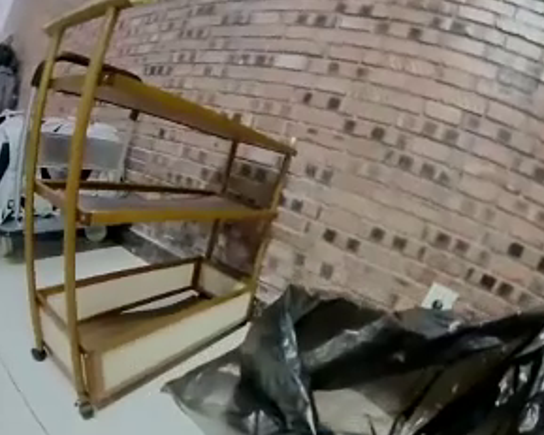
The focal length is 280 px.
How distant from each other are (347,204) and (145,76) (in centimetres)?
120.7

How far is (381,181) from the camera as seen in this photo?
86.4cm

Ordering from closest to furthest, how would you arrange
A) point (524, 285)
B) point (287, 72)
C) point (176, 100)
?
point (176, 100), point (524, 285), point (287, 72)

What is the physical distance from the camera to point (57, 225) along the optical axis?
1151 mm

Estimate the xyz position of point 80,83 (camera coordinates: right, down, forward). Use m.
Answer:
(-0.327, -0.244, 0.456)

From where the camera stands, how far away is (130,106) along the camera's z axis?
0.651 m

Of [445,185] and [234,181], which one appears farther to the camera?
[234,181]

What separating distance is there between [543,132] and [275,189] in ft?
2.777

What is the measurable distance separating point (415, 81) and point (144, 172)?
120.6 centimetres

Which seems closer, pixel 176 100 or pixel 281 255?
pixel 176 100

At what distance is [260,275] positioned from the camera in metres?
1.074

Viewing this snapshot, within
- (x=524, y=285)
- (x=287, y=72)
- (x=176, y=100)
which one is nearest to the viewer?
(x=176, y=100)

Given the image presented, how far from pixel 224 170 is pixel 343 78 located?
0.516 metres

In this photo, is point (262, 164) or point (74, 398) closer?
point (74, 398)

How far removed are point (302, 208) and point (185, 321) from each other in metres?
0.532

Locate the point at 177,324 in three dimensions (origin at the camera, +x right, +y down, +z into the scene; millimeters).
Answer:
(-251, 268, 693)

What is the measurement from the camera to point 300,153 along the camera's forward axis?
99.9cm

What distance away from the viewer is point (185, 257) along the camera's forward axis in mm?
1265

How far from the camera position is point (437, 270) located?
769 mm

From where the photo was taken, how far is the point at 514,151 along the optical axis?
0.671 meters

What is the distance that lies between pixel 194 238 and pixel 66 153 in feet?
2.158

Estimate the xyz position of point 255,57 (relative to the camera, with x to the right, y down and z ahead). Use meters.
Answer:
(-0.073, -0.618, 1.094)

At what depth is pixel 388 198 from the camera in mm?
851
